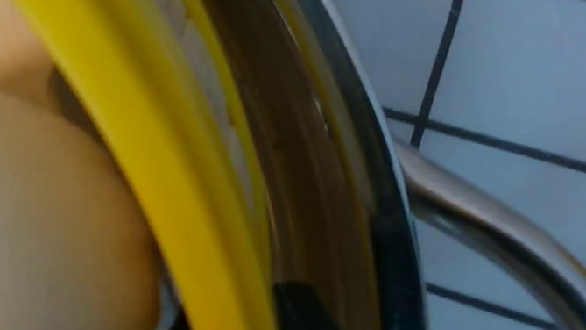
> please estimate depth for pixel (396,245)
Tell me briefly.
The range from the camera to pixel (396,245) is 13.2 centimeters.
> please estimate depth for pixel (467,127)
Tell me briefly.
The range from the camera to pixel (467,127) is 19.8 centimeters.
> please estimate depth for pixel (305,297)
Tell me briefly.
The range from the camera to pixel (305,297) is 11.2 centimeters.
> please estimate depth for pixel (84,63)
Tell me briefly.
The range from the camera to pixel (84,63) is 6.3 centimeters.
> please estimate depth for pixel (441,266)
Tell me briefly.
The range from the camera to pixel (441,266) is 20.2 centimeters.
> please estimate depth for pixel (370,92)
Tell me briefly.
The range from the camera to pixel (370,92) is 13.1 centimeters.
